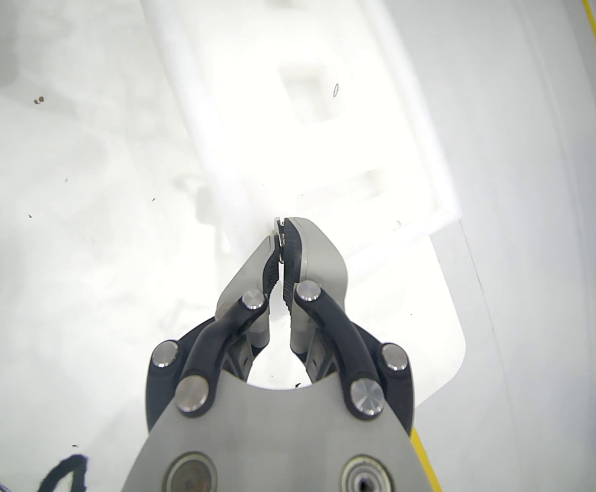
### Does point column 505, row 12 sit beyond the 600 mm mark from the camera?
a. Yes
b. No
a

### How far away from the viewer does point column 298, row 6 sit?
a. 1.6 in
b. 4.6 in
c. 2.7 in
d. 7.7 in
d

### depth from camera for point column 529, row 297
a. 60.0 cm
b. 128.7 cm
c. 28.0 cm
b

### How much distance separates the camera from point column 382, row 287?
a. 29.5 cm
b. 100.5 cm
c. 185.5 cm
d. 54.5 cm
a

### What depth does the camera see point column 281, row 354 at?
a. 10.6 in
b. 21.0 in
a

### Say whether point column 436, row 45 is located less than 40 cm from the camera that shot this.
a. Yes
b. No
b

